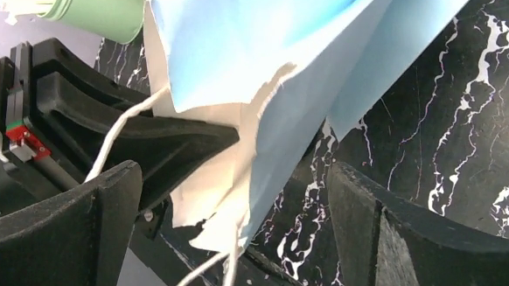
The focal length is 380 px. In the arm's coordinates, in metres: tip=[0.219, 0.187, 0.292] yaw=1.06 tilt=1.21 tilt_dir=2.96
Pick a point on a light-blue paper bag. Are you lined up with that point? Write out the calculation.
Light-blue paper bag: at (285, 38)
Where the gripper would land, going straight down: (430, 190)
Offset right in the image ≈ 0.000 m
Offset up in the image ≈ 0.069 m
Image right, in the arm's axes = (cos(yaw), sin(yaw)) = (cos(1.06), sin(1.06)) = (0.489, 0.872)
Image up, in the arm's axes = (-sin(yaw), cos(yaw)) = (-0.872, 0.489)
Move = offset right * image right + offset up * image up = 0.000 * (0.489, 0.872) + 0.069 * (-0.872, 0.489) = (-0.060, 0.034) m
Goal = tip + move = (0.219, 0.187) + (-0.060, 0.034) = (0.159, 0.221) m
Length of the move = sqrt((-0.060)^2 + 0.034^2) = 0.069 m
Lined up (within 0.02 m)? 0.069 >= 0.02, so no
